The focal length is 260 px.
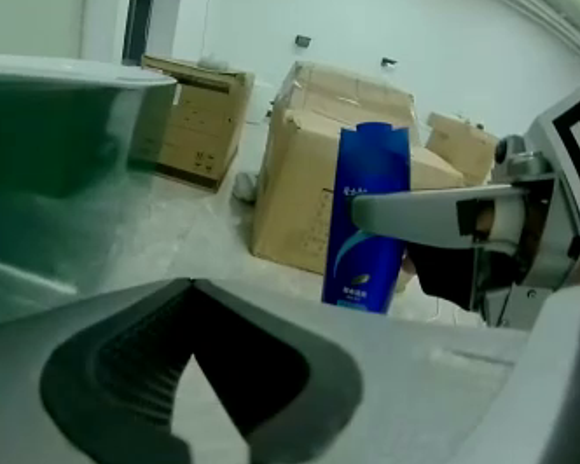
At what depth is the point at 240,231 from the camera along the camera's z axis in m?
0.987

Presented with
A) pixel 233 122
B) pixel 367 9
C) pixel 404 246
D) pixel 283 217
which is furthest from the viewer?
pixel 367 9

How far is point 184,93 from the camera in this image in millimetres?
869

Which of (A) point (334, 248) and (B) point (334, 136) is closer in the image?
(A) point (334, 248)

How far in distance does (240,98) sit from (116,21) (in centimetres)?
68.3

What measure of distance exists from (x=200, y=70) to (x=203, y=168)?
42.0 centimetres

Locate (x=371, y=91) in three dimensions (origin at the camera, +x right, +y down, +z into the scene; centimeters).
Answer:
(37.1, -55.0, 104.4)

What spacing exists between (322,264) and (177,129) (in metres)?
0.759

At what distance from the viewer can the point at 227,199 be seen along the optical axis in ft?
3.737

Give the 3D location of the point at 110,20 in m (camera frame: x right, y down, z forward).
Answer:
(-0.711, -0.902, 0.697)

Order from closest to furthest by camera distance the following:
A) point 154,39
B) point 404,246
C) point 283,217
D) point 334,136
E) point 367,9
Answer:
point 404,246, point 334,136, point 283,217, point 154,39, point 367,9

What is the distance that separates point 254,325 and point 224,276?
72.6cm

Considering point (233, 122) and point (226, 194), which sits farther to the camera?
point (226, 194)

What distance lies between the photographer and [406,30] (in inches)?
104.76

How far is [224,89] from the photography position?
87.5cm

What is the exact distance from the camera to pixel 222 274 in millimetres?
785

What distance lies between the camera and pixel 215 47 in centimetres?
248.1

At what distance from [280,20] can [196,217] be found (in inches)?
108.35

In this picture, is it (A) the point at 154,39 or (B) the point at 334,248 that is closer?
(B) the point at 334,248

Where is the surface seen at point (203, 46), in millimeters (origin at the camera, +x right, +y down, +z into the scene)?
(-733, -1805, 2060)

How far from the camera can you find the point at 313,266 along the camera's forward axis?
92.3 centimetres

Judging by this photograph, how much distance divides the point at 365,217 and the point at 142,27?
2.051m

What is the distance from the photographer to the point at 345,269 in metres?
0.203
